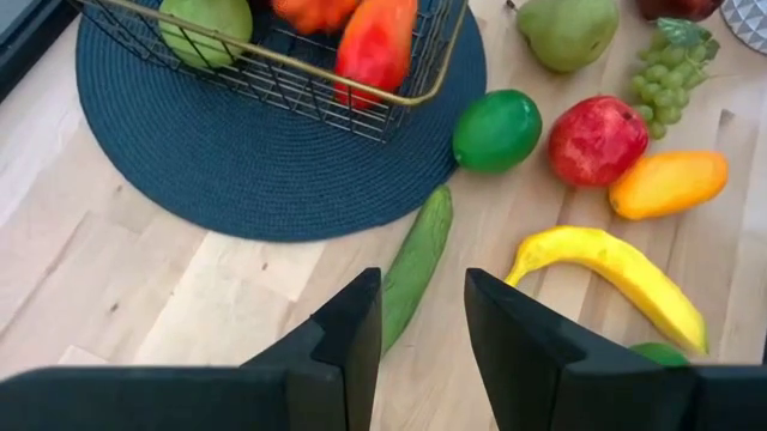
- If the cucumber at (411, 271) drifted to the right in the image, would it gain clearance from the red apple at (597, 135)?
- No
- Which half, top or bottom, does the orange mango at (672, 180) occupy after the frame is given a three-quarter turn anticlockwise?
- Bottom
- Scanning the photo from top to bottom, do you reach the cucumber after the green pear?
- Yes
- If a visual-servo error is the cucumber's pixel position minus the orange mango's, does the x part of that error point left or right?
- Left
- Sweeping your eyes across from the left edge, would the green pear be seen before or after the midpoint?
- After
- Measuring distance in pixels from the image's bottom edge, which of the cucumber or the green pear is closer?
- The cucumber
